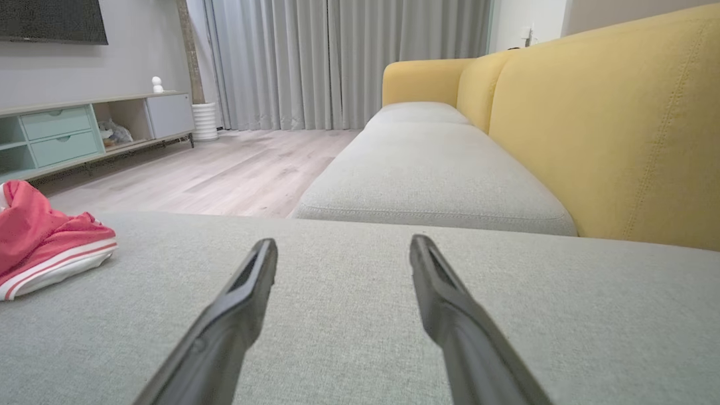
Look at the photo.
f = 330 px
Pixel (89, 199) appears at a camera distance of 175.8 cm.
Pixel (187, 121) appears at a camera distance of 290.4 cm.
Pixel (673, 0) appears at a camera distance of 89.3 cm.
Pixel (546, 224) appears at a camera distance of 62.4 cm.
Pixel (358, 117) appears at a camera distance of 380.1 cm.
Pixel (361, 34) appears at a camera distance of 352.3 cm.
